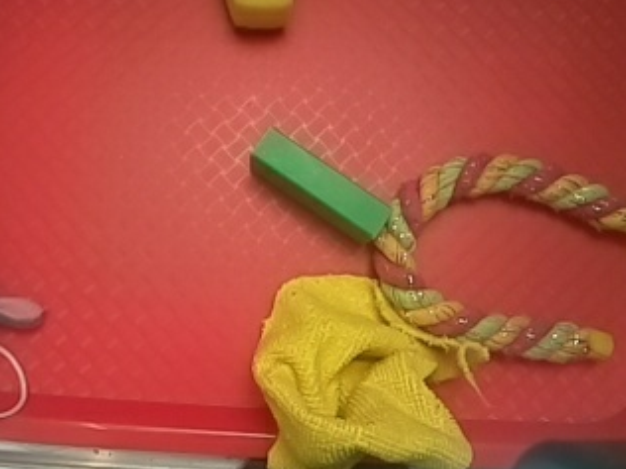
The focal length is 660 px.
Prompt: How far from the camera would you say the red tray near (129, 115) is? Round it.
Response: 30 cm

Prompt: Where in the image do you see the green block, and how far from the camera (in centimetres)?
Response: (319, 188), 27 cm

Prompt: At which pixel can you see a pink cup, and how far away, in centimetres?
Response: not in view

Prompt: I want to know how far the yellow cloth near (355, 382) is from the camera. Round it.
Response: 25 cm

